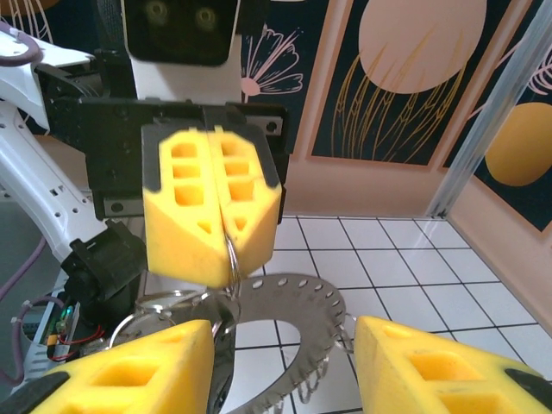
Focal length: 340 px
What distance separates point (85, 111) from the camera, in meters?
~0.14 m

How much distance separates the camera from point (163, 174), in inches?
~5 in

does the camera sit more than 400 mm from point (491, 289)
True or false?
true

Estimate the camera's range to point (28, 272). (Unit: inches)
~20 in

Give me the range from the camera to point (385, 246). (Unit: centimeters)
~73 cm

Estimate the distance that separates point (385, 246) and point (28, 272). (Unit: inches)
~26 in

